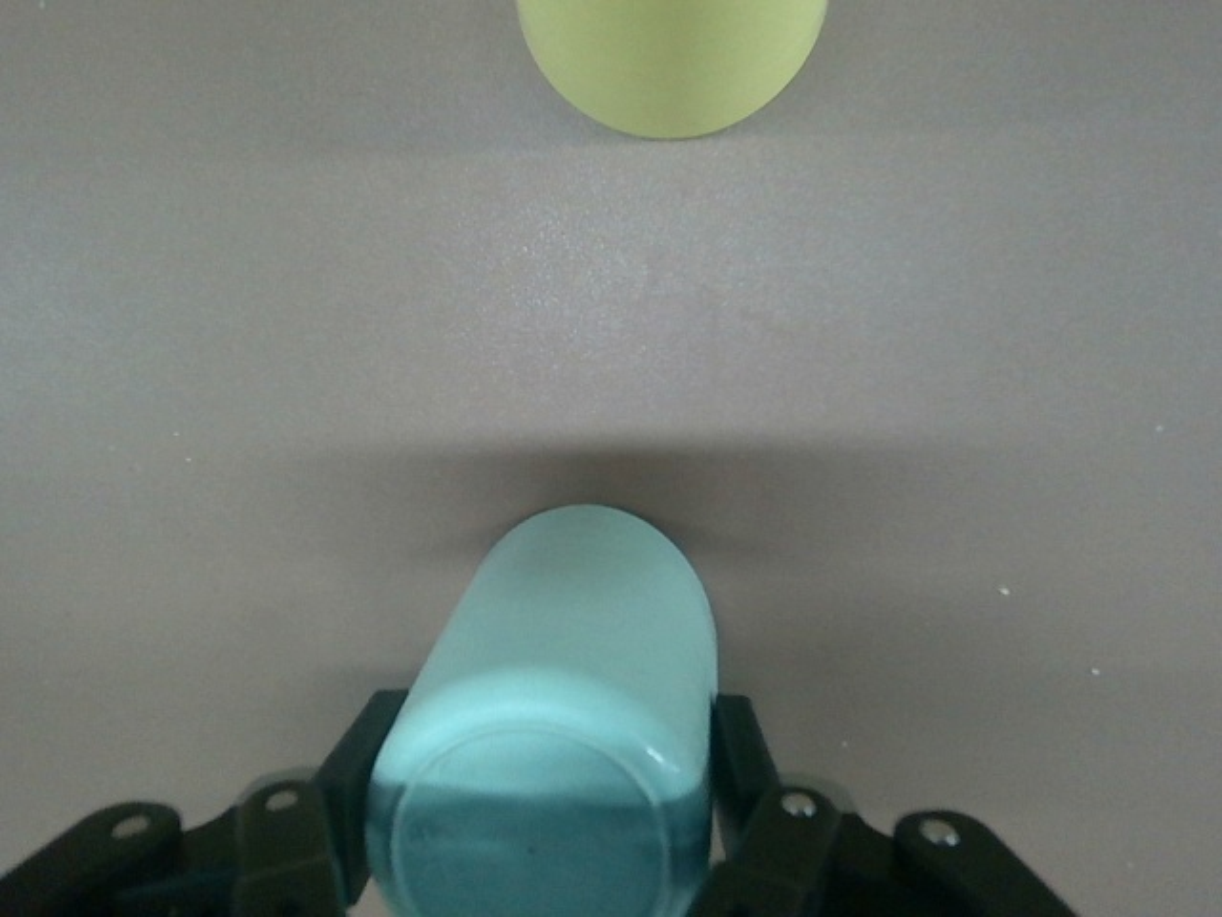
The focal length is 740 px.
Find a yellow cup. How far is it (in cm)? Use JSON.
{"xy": [655, 67], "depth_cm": 15.2}
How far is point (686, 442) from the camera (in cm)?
18.9
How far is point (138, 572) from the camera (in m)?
0.202
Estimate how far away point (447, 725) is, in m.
0.113
